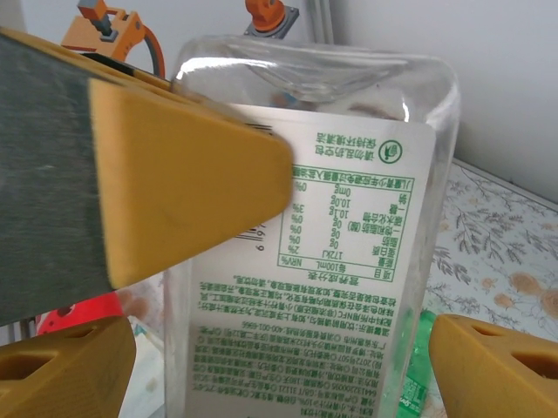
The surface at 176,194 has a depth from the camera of 6.1 cm.
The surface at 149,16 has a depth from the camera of 50.0 cm.
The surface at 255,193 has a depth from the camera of 7.2 cm.
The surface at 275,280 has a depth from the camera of 8.5 cm.
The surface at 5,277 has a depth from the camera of 6.1 cm.
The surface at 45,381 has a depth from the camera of 6.2 cm.
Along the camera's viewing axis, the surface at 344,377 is 9.0 cm out.
